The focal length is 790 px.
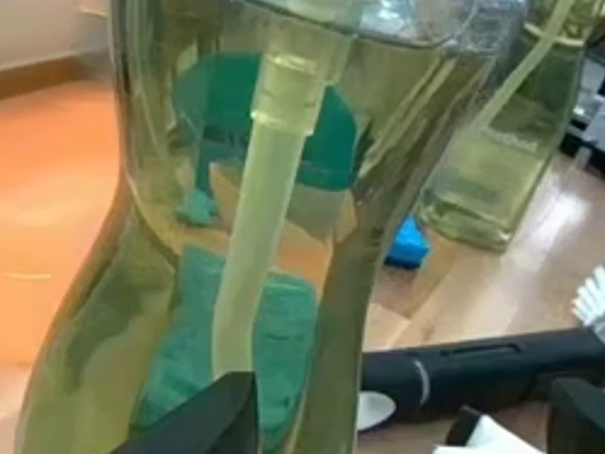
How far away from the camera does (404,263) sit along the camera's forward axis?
454mm

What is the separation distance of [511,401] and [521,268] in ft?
0.568

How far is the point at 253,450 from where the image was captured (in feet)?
0.319

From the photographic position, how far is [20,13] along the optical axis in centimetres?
48.2

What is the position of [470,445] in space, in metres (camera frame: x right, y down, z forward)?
(0.065, 0.084, 0.294)

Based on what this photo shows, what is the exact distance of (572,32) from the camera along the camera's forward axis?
440 mm

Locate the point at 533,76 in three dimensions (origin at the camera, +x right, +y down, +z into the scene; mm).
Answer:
(133, -86, 452)

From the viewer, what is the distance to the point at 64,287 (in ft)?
0.948

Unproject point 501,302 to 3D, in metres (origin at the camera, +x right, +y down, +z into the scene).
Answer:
(0.117, 0.044, 0.454)

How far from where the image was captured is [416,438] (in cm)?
32.0

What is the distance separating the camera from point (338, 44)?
4.53 inches

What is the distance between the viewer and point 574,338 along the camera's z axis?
36.9 cm

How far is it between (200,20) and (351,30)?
0.022 meters

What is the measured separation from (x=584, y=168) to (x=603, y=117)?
0.237 feet

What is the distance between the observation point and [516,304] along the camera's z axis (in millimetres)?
456
